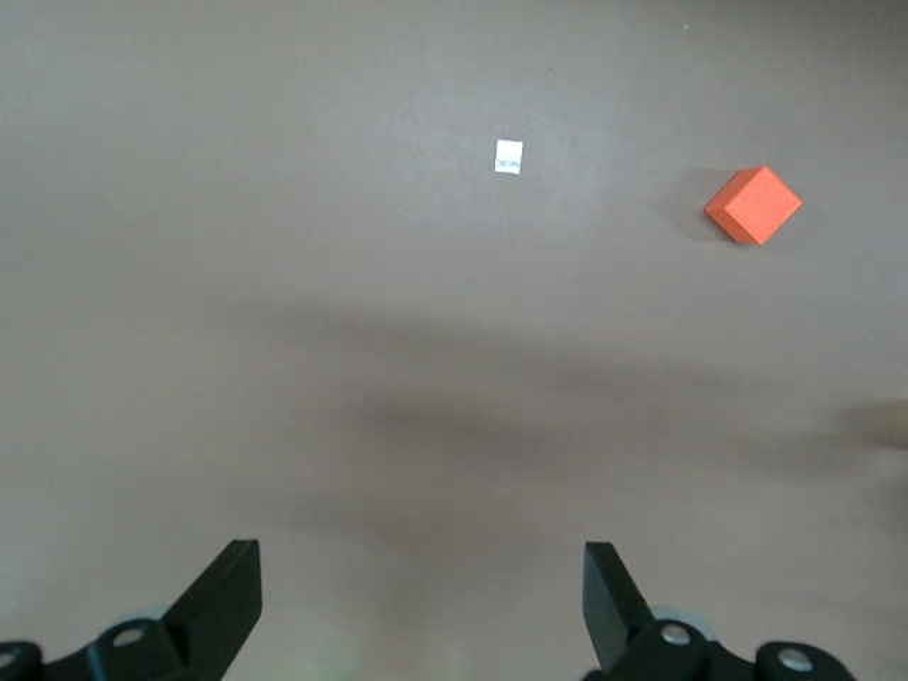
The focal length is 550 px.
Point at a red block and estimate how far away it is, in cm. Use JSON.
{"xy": [755, 205], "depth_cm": 48.1}
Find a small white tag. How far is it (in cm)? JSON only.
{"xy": [508, 152], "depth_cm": 52.5}
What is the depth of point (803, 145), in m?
0.513
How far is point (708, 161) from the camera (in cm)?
52.0
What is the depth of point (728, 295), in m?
0.548
